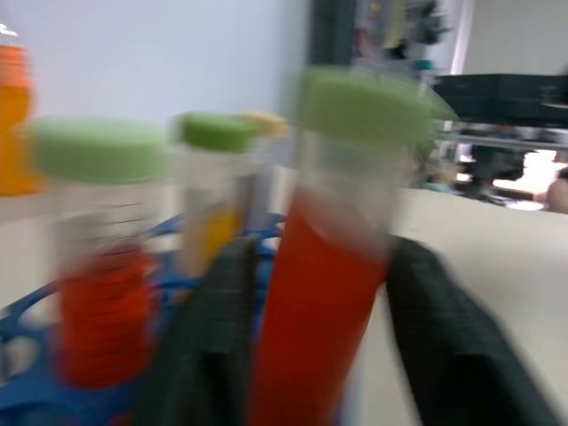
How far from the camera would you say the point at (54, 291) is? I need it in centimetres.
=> Estimated at 10.0 cm.
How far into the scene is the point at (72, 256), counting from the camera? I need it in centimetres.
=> I'd estimate 9.6 cm.
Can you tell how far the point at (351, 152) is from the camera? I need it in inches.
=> It's 2.9 in away.
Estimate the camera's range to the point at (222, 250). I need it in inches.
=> I'd say 3.7 in.
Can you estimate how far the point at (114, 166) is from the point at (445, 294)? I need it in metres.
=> ~0.085 m
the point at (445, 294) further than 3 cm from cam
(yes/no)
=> Yes.
